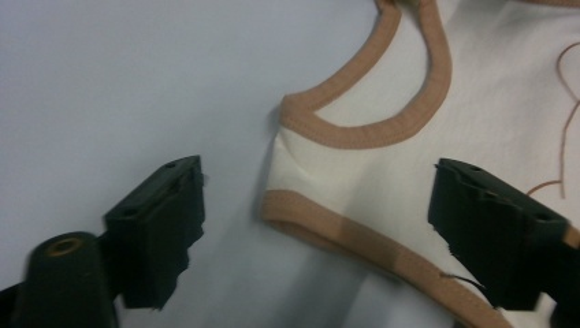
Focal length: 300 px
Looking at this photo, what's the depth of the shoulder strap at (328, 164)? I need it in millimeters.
133 mm
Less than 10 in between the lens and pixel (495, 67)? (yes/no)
Yes
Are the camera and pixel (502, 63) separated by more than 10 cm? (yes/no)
Yes
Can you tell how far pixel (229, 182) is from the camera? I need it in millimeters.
126 mm
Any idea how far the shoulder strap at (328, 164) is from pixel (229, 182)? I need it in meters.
0.045 m
